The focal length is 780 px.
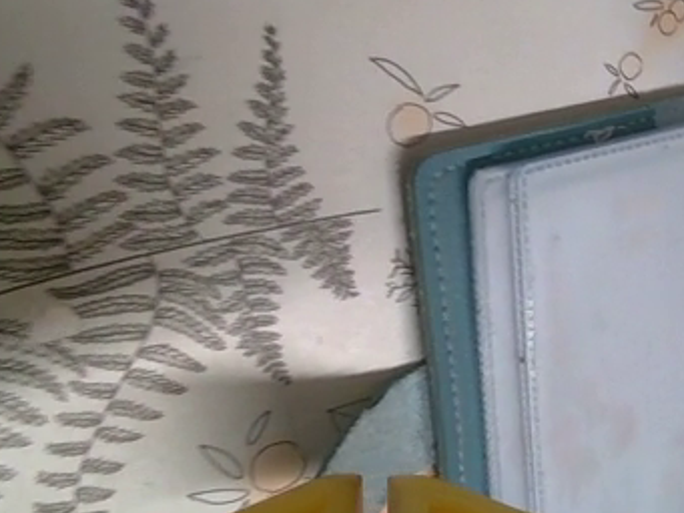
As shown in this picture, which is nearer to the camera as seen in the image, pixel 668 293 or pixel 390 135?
pixel 390 135

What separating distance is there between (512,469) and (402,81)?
80mm

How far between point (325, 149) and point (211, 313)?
34 millimetres

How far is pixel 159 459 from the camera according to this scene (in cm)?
13.5

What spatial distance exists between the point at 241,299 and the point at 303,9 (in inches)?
1.95

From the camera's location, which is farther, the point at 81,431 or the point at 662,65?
the point at 662,65

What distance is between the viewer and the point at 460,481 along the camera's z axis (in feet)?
0.51

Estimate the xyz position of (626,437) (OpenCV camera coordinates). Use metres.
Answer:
(0.061, 0.039, 0.167)

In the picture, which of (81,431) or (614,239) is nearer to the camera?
(81,431)

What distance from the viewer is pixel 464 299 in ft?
0.48

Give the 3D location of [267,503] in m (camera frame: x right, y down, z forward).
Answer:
(-0.008, 0.026, 0.082)

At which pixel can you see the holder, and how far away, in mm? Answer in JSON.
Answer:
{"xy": [676, 323], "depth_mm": 165}

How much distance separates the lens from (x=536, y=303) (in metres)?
0.15

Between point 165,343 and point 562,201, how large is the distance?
0.08 m

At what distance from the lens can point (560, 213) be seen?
145 mm

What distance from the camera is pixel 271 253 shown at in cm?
13.4

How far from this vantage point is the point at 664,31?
0.16 metres

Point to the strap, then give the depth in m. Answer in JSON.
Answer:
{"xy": [394, 435], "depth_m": 0.150}

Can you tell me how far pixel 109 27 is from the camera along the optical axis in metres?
0.12
